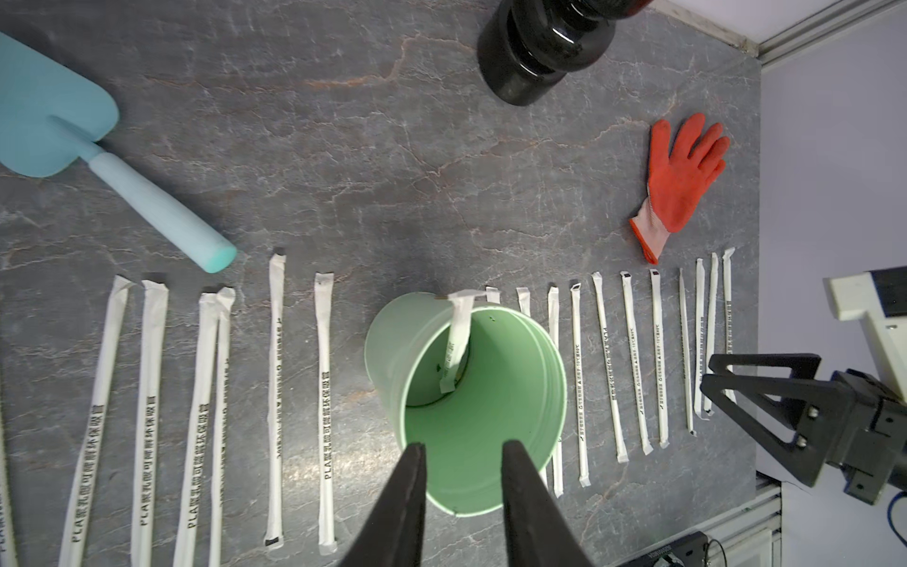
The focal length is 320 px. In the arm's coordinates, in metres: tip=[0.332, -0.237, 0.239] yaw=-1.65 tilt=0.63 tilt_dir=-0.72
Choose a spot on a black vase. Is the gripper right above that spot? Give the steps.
Black vase: at (543, 38)
Spot straight below the gripper: (401, 390)
Gap right in the picture ≈ 0.133 m
Gap up in the picture ≈ 0.243 m
Picture right, in the arm's axes = (cos(yaw), sin(yaw)) = (cos(-1.65), sin(-1.65)) = (-0.079, -0.997)
Picture up, in the arm's axes = (-sin(yaw), cos(yaw)) = (0.997, -0.079)
Move = gap right · picture right + gap up · picture up = 0.133 · (-0.079, -0.997) + 0.243 · (0.997, -0.079) = (0.232, -0.152) m
New position = tip + move = (0.332, -0.237) + (0.232, -0.152) = (0.564, -0.389) m
Distance to move = √(0.232² + (-0.152)²) = 0.277 m
Lined up (within 0.02 m)? 0.277 ≥ 0.02, so no
